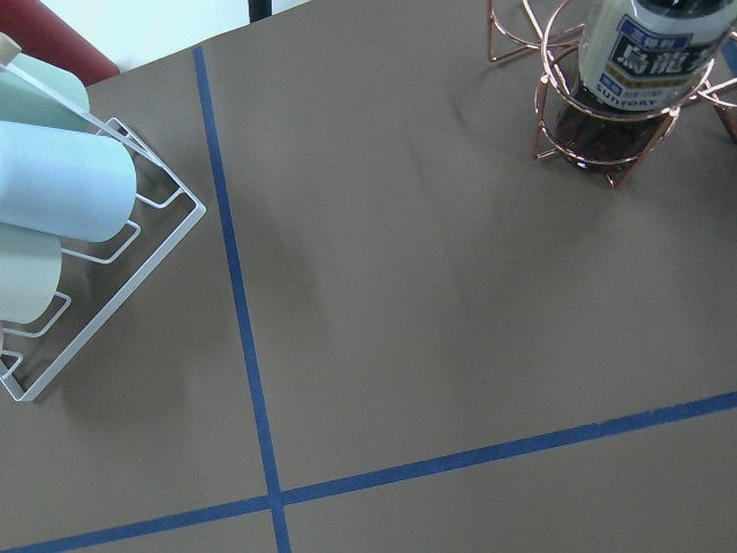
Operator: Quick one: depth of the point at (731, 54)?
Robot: The range from the camera to the point at (731, 54) is 378 mm.
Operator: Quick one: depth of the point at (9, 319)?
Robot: The range from the camera to the point at (9, 319) is 366 mm.
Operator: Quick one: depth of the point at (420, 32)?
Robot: The range from the camera to the point at (420, 32) is 437 mm.
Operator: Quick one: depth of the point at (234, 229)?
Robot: The range from the camera to the point at (234, 229) is 442 mm.
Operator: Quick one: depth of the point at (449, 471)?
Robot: The range from the camera to the point at (449, 471) is 369 mm.
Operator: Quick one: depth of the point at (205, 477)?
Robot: The range from the camera to the point at (205, 477) is 409 mm.
